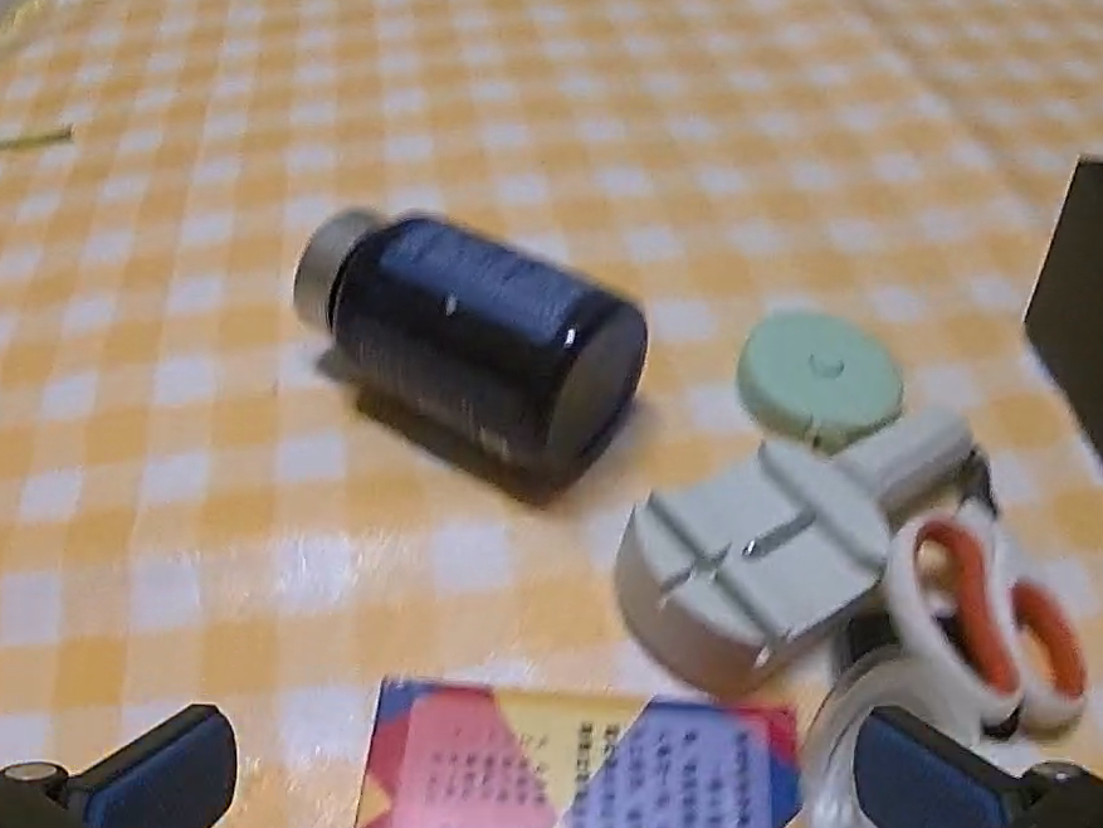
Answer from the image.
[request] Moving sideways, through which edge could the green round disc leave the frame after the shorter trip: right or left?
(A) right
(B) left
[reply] A
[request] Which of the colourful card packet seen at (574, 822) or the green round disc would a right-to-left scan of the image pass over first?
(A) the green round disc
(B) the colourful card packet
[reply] A
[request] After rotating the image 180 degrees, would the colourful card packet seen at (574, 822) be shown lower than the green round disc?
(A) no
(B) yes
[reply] A
